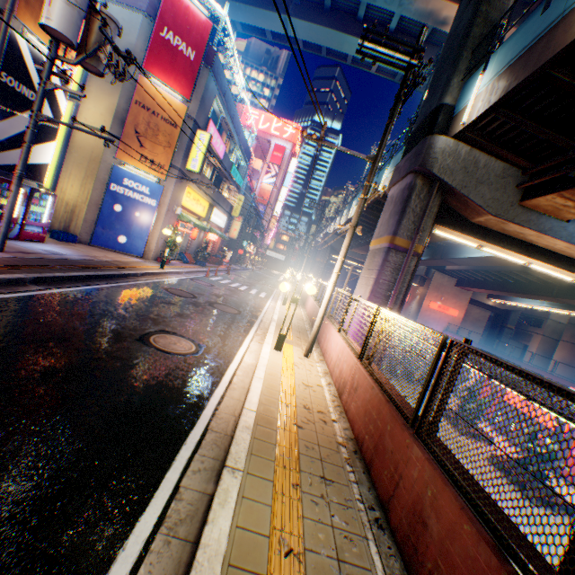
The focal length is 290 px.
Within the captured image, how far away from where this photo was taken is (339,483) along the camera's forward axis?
12.1ft

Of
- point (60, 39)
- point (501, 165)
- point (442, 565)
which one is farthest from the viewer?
point (501, 165)

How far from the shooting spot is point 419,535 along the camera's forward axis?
274cm

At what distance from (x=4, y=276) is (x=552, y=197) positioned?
16.7 metres

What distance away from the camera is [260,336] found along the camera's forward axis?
1002 centimetres

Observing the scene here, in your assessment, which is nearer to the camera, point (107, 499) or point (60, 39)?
point (107, 499)

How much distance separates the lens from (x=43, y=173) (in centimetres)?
1156

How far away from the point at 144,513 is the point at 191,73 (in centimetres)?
1969

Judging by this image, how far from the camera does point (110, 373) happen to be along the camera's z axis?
477 cm

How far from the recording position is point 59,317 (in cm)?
614

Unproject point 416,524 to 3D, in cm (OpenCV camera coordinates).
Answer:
(127, 233, 283)

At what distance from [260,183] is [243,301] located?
180 ft

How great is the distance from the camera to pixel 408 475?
320 centimetres

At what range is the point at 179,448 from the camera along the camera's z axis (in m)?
3.65

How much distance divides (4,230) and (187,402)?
27.9ft

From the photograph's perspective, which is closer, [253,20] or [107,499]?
[107,499]

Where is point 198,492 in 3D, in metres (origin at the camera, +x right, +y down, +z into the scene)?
(-0.96, 2.21, 3.10)

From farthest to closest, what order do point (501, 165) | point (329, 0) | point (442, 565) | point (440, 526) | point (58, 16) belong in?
point (329, 0), point (501, 165), point (58, 16), point (440, 526), point (442, 565)

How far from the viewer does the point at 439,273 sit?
43.2 m

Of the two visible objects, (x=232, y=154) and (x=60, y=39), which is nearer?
(x=60, y=39)

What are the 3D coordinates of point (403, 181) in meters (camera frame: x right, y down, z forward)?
(5.22, -4.78, 12.90)

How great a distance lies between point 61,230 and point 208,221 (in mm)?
12913

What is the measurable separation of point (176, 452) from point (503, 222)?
45.4ft
